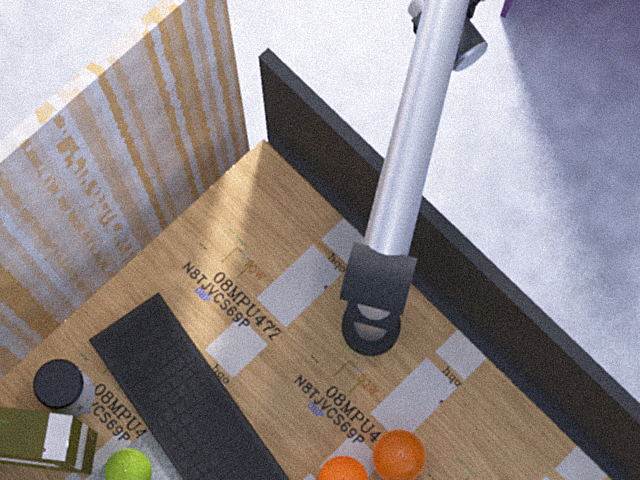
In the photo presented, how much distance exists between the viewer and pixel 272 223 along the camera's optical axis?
2102mm

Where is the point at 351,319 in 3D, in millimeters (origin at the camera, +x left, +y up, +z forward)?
(-44, -112, 1864)

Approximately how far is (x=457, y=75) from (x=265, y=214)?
1.031 meters

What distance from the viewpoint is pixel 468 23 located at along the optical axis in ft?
6.391

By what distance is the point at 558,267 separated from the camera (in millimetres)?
2884

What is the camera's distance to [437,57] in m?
1.597

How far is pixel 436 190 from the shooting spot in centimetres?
292.8

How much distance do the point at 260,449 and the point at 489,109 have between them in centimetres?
124.7

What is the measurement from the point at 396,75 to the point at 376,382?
1130 mm

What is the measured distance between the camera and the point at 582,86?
2.991m

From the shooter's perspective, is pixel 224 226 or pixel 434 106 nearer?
pixel 434 106

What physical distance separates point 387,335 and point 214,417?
0.952 feet

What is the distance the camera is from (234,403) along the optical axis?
79.27 inches

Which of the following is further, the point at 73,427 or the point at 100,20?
the point at 100,20

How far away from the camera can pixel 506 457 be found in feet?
6.591

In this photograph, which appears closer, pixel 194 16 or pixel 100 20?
pixel 194 16

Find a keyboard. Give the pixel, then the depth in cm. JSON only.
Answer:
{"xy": [182, 397], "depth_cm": 201.4}

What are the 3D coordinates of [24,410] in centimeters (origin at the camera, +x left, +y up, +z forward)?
(40.3, -23.2, 180.7)
